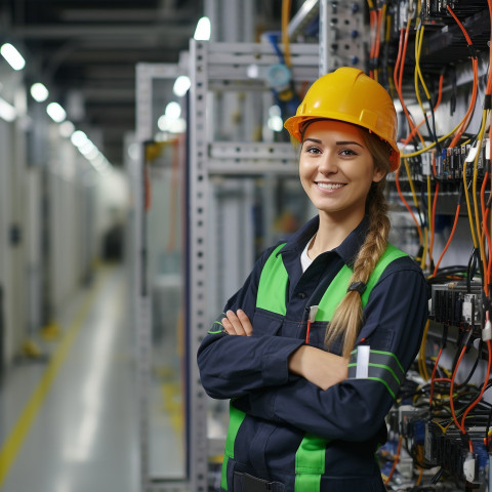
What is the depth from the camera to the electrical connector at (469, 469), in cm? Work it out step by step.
Edges: (470, 451), (468, 482)
Real span across the line of sight ≈ 7.5 cm
Span in the image = √((470 - 468)² + (482 - 451)²) = 31 px
Focal length ≈ 700 px
Depth = focal length × real span / span in the image = 700 × 7.5 / 31 = 169.4 cm
